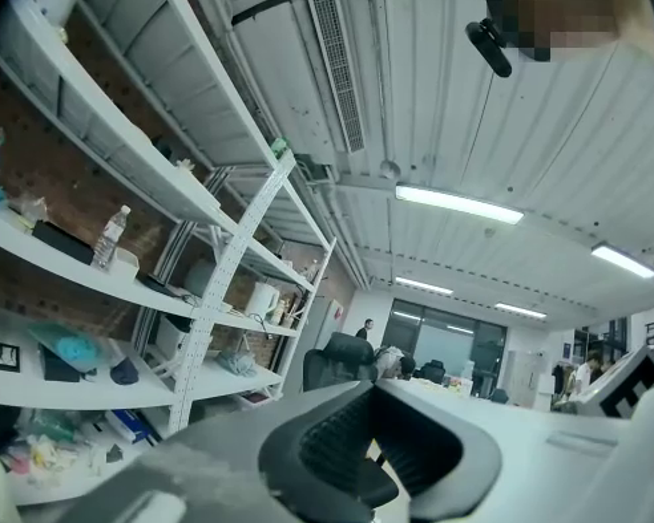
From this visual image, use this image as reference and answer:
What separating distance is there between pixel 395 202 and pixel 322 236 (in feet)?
4.00

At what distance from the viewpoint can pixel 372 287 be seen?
5064 millimetres

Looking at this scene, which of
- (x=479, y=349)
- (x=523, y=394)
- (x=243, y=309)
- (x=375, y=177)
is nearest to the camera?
(x=243, y=309)

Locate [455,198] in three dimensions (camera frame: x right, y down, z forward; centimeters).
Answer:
(104.6, -55.0, 142.8)

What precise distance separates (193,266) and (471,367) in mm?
5178

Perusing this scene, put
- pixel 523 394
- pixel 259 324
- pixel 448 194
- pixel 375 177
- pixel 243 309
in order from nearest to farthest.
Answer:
pixel 259 324
pixel 448 194
pixel 243 309
pixel 375 177
pixel 523 394

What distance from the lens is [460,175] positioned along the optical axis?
1.60 metres

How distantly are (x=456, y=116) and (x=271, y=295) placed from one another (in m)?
1.94

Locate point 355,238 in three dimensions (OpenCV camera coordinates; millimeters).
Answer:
(518, -433, 3664)

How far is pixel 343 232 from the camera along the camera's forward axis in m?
2.85

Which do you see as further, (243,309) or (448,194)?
(243,309)

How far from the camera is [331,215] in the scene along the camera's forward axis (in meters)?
2.60

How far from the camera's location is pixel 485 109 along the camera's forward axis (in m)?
0.98

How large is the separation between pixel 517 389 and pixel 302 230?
543.9 centimetres

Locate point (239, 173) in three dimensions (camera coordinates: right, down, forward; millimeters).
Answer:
(-623, -620, 1351)

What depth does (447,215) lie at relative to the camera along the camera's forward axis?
2.15 m

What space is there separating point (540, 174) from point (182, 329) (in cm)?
293.5

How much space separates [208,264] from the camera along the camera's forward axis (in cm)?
131.7

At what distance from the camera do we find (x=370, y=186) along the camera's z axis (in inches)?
82.08

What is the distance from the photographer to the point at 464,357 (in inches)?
153.24

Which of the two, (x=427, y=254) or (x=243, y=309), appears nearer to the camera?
(x=243, y=309)

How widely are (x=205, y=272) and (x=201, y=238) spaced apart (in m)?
0.27

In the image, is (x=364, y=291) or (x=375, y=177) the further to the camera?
(x=364, y=291)
